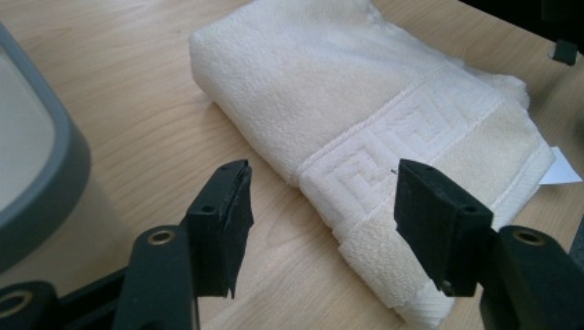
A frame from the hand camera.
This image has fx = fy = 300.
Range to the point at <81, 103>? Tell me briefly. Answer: I'd estimate 8.8 inches.
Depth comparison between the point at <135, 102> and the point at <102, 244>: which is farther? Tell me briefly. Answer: I think the point at <135, 102>.
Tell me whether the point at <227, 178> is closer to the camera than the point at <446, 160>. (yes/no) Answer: yes
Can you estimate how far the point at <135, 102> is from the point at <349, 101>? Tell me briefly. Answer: They're about 6.4 inches apart.
